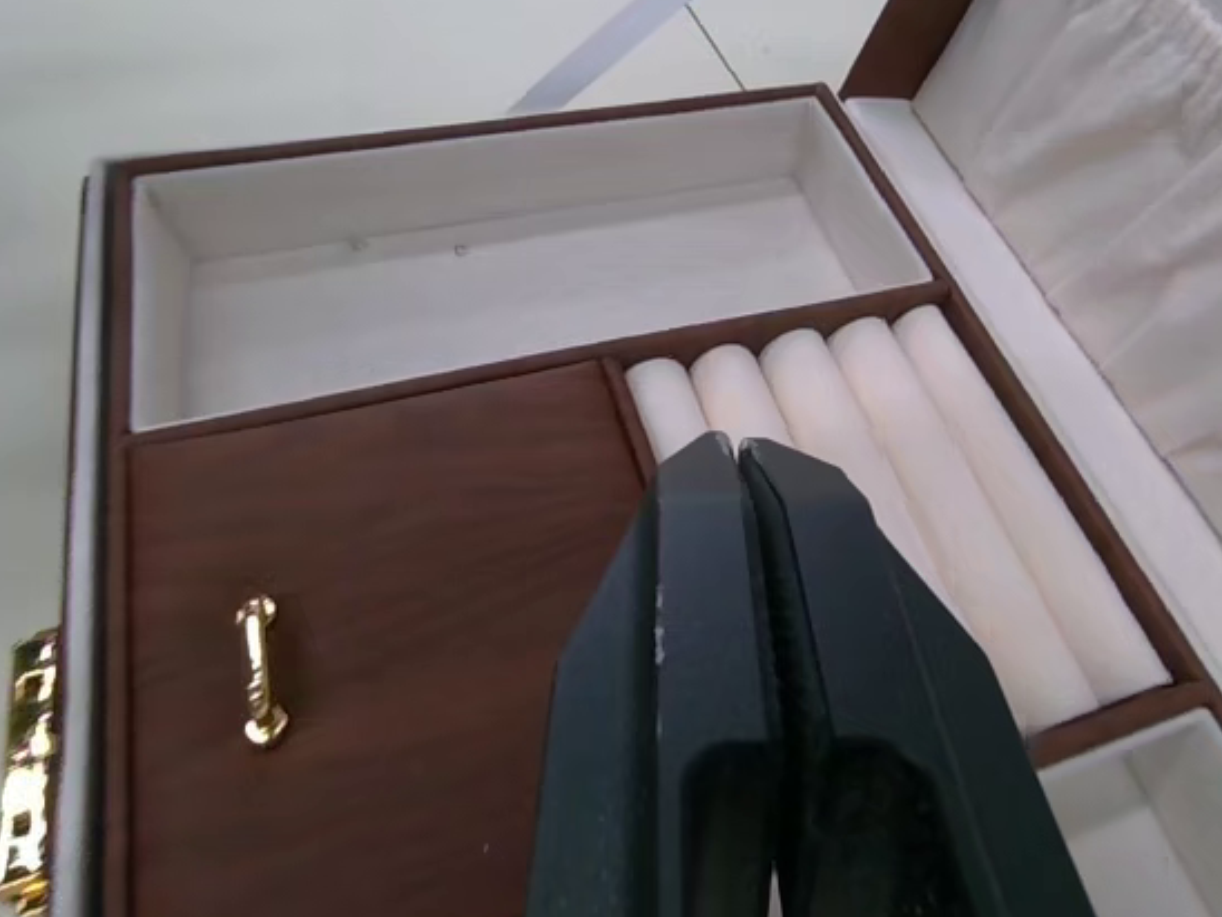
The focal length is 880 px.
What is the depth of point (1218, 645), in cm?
16.1
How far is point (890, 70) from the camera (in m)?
0.23
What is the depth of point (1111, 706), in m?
0.14
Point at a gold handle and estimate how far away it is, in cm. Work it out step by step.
Location: (264, 726)
Endpoints: (258, 596), (267, 745)
Span in pixels = sqrt((267 - 258)^2 + (745 - 596)^2) = 149 px
Actual span: about 2.1 cm
Distance = focal length * actual span / span in pixels = 880 * 2.1 / 149 = 12.4 cm
